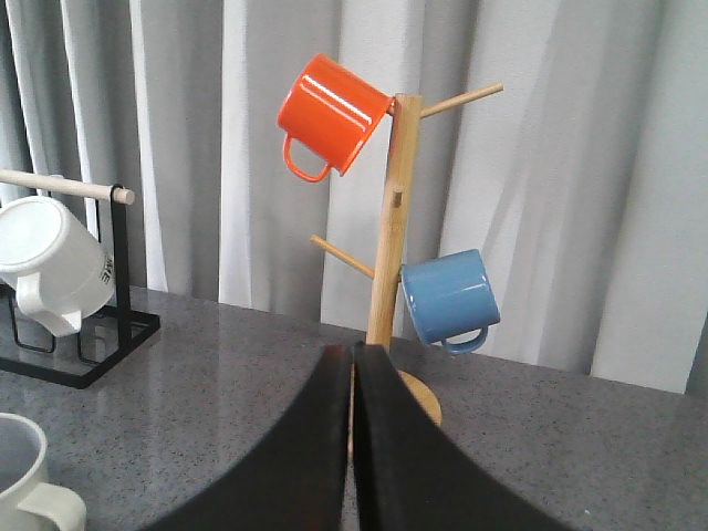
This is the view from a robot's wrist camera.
- How far from the camera would you say pixel <326, 108> is?
- 402 mm.
- Out of pixel <121, 429> and pixel <185, 236>, which one is the farther away?
- Pixel <185, 236>.
- Is pixel <527, 173> nearer the camera than pixel <133, 263> is? Yes or no?
- Yes.
- dist pixel <94, 62> to pixel <407, 335>?
- 500 mm.
- How far into the scene is pixel <94, 62>, counting from the camera?
- 660 mm.
- Estimate the distance between the camera and pixel <407, 335>.
- 640 mm.
- What's the as-the-crow-flies distance from pixel <133, 263> to pixel <326, 108>?
- 437 mm.
